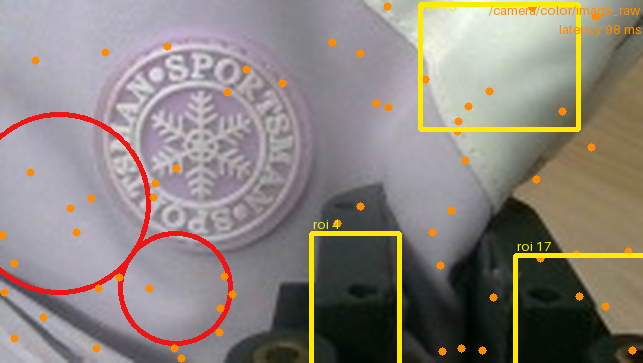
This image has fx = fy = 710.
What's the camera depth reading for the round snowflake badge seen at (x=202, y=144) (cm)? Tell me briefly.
Roughly 9.6 cm from the viewpoint.
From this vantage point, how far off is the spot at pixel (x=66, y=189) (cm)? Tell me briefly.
Its depth is about 10.0 cm.
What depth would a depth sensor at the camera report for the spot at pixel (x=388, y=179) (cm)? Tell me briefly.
10.0 cm.
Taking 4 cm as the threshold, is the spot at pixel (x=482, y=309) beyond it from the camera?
yes
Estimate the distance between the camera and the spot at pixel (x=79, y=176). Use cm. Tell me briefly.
Roughly 9.9 cm.
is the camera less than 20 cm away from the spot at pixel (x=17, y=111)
yes
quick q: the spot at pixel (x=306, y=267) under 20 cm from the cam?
yes
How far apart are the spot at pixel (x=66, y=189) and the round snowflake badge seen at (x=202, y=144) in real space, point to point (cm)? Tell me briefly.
They're about 2.1 cm apart.
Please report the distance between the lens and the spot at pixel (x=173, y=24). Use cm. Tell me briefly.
9.4 cm from the camera.
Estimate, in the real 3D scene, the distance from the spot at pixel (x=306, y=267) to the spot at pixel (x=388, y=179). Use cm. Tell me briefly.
Best guess: 1.7 cm.
